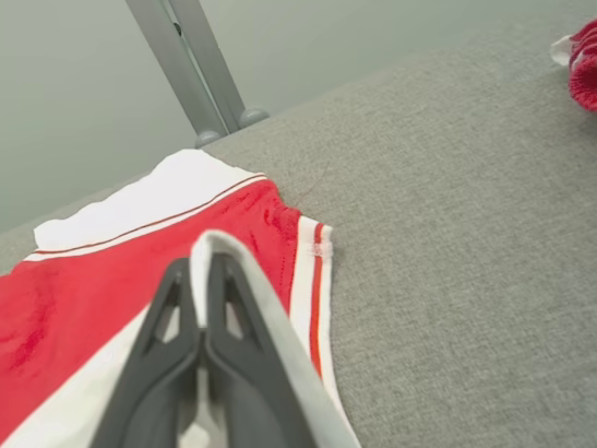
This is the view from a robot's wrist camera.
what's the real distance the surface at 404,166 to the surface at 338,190 The distance is about 3.4 cm.
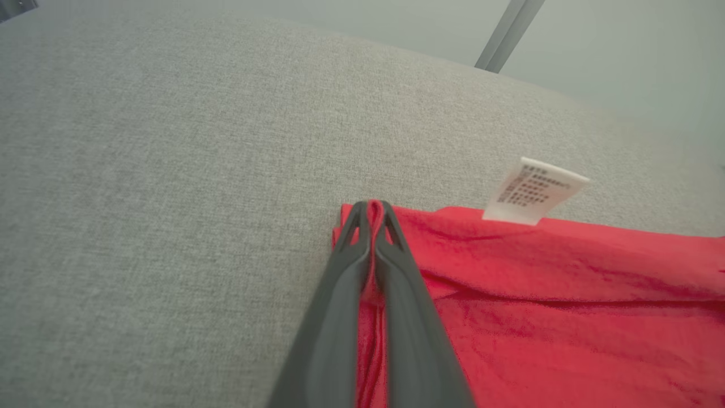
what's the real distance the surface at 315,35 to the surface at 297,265 The distance is about 25.3 cm.
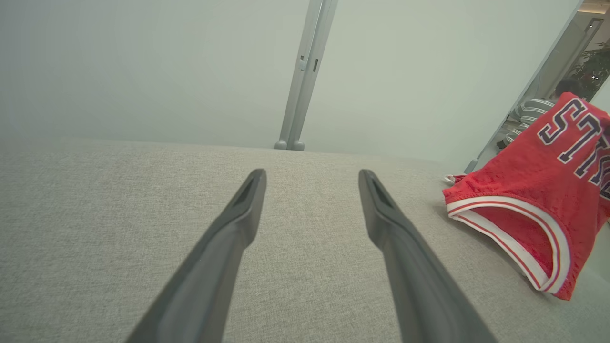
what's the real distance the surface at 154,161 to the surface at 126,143 The distance is about 7.8 cm.
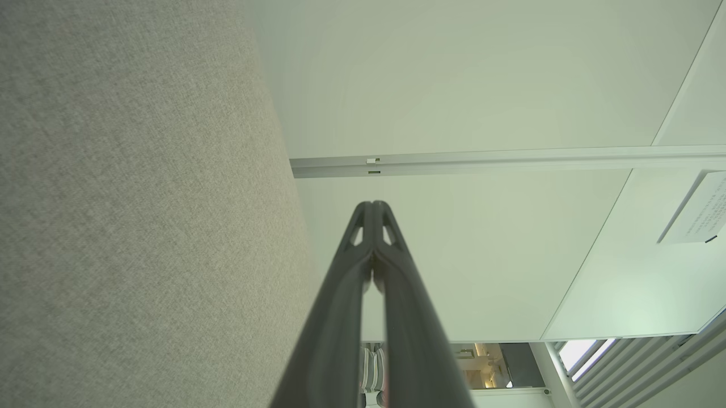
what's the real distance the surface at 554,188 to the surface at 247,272 The distance is about 83.0 cm.
